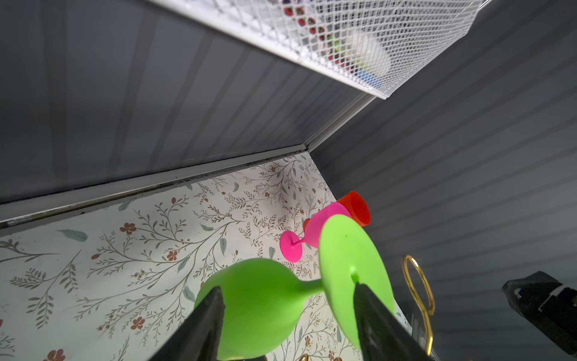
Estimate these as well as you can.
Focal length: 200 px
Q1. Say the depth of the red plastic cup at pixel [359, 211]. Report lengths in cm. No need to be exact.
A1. About 52 centimetres.

